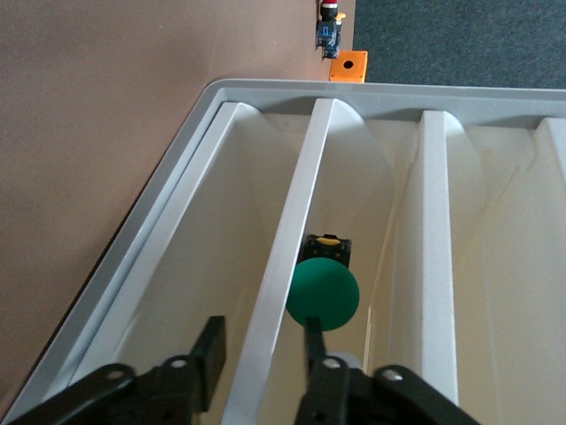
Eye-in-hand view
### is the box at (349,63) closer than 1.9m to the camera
yes

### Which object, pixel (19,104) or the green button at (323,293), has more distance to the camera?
The green button at (323,293) lies farther out.

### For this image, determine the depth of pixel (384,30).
Roughly 155.6cm from the viewpoint.

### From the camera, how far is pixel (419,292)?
14.3cm, roughly.

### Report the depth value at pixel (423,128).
20.3cm or so.

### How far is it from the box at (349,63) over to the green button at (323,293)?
73.2cm or so.

